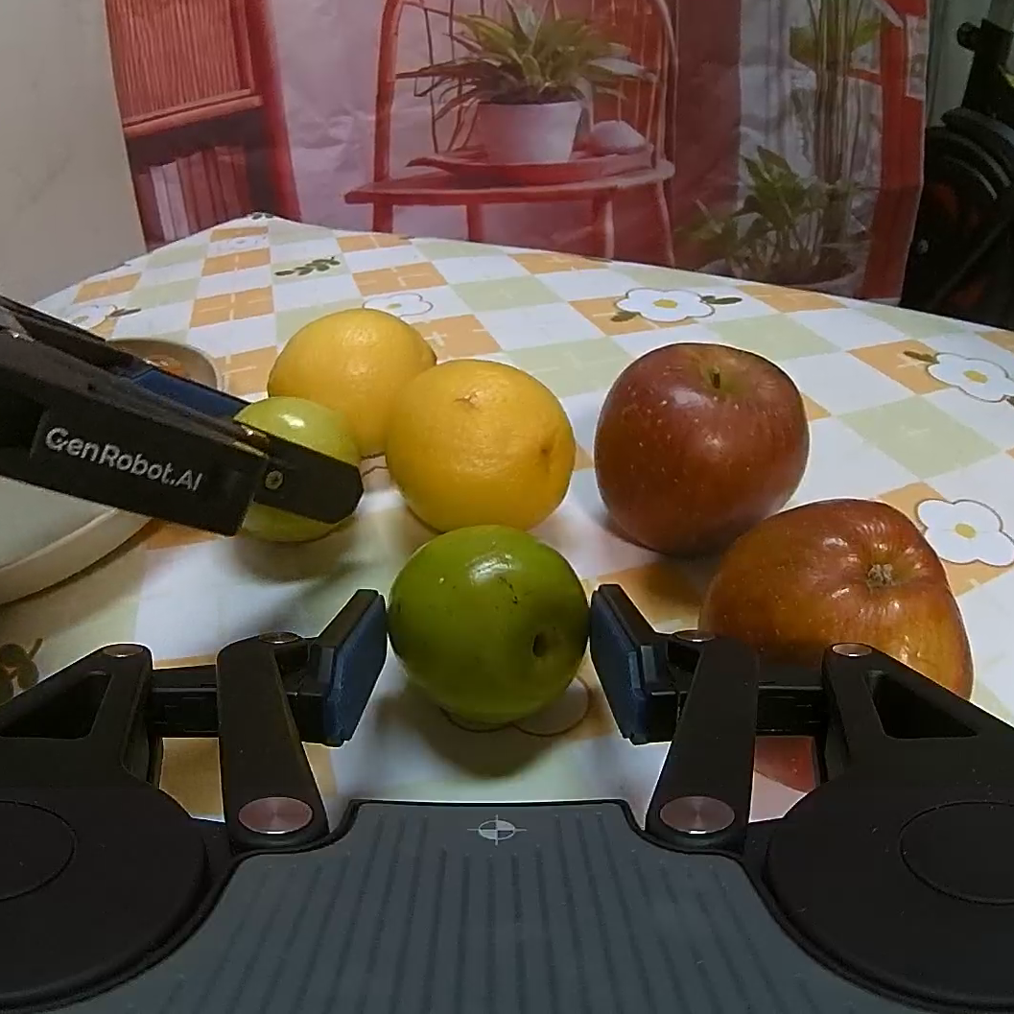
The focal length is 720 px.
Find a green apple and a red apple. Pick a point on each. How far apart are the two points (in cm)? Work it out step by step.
Green apple: at (485, 608), depth: about 13.2 cm
Red apple: at (704, 427), depth: about 18.9 cm
Difference in the image plane: about 6.9 cm
Depth difference = 18.9 - 13.2 = 5.7 cm
Total distance = sqrt(difference in the image plane^2 + depth difference^2) = sqrt(6.9^2 + 5.7^2) = 8.9 cm
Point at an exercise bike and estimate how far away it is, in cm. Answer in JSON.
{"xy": [1002, 184], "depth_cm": 91.7}
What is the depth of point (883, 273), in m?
1.12
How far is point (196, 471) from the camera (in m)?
0.14
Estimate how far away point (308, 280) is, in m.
0.47
